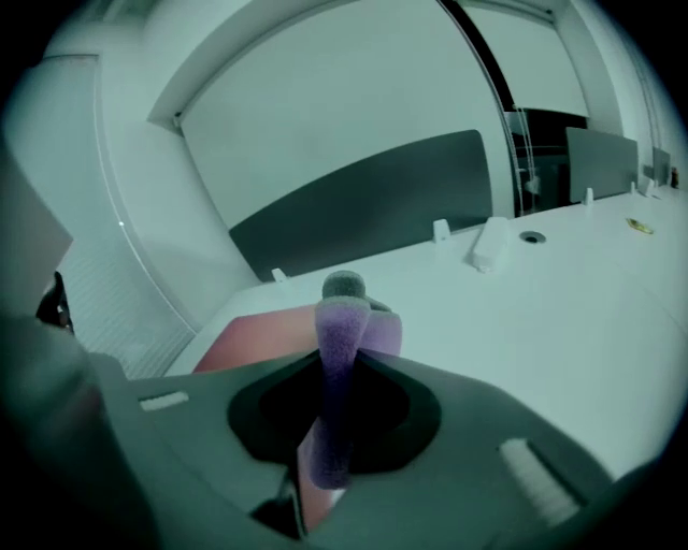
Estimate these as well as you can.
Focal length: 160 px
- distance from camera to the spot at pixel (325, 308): 0.09 meters
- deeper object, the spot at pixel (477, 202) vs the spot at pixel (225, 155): the spot at pixel (225, 155)
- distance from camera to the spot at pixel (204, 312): 0.59 meters
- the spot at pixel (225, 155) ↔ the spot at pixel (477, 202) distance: 1.00 meters
